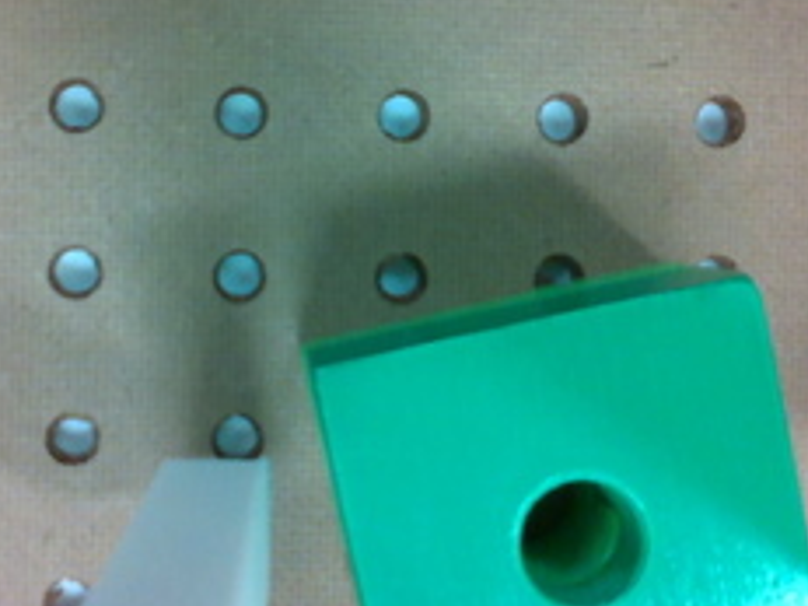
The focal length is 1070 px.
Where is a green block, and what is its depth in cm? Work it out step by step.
Pixel: (568, 464)
Edge pixels: (342, 529), (789, 442)
Apparent size = √((789 − 342)² + (529 − 442)²) = 455 px
Actual size ≈ 5.9 cm
Depth = focal length × actual size ÷ apparent size = 1070 × 5.9 ÷ 455 = 13.9 cm
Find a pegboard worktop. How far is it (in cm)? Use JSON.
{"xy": [288, 8], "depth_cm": 16.6}
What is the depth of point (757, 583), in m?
0.142
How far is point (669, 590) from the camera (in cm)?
14.1
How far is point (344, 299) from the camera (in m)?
0.167
